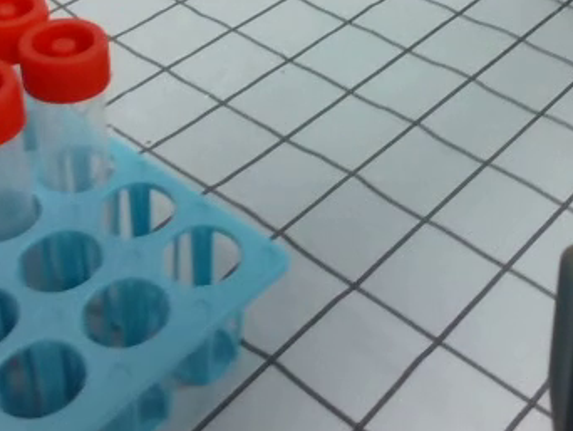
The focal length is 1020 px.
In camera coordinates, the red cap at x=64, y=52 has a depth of 357 mm.
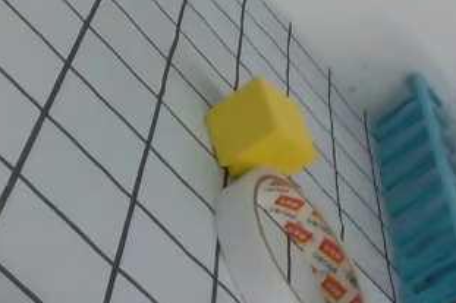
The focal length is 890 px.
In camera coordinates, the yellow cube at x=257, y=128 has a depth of 414 mm.
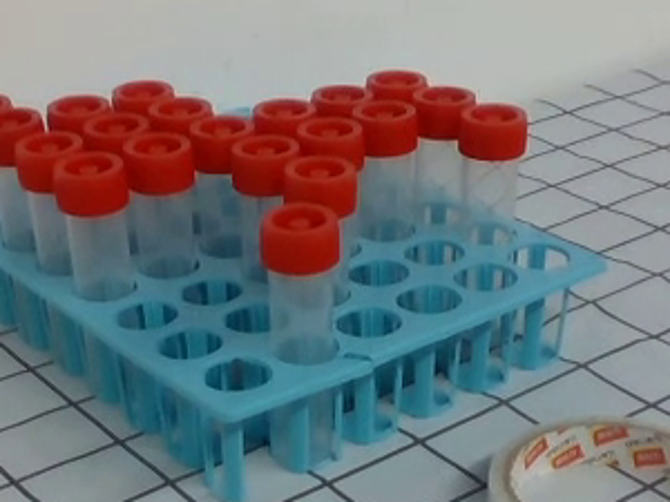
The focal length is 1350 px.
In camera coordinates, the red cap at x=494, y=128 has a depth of 599 mm.
